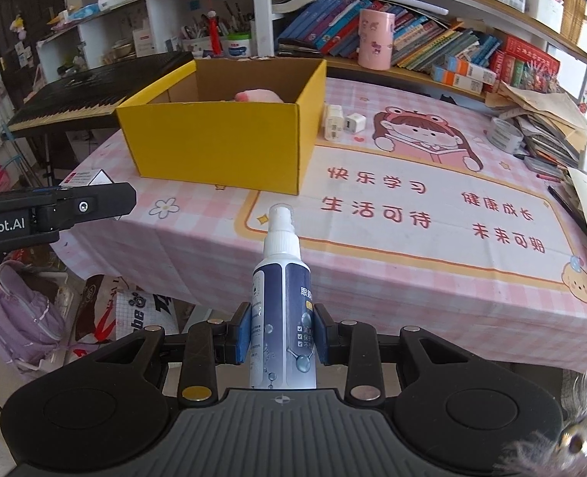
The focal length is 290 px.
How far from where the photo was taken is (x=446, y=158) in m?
0.416

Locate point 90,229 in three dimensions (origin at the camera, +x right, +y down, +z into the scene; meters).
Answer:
(-0.311, -0.015, 0.361)

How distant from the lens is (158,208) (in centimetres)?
32.9

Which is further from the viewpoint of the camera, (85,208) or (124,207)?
(124,207)

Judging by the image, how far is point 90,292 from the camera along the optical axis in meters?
0.916

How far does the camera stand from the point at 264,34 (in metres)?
0.610

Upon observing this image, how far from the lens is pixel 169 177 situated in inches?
14.20

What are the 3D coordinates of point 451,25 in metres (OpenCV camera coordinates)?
(0.432, -0.569, 0.518)

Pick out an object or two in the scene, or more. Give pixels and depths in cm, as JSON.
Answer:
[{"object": "spray bottle", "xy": [281, 290], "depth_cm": 12.4}, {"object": "pink checked tablecloth", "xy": [426, 278], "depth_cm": 26.7}]

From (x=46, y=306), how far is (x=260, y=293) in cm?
109.1

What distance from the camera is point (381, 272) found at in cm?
27.2

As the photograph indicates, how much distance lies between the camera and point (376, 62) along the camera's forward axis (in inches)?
23.69

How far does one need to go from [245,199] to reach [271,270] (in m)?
0.220

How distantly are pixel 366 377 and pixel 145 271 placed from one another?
0.416 m

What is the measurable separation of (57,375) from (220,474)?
0.161 ft

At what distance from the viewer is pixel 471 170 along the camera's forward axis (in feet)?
1.306

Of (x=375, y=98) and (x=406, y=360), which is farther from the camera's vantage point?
(x=375, y=98)

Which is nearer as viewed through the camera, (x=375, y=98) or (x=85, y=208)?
(x=85, y=208)
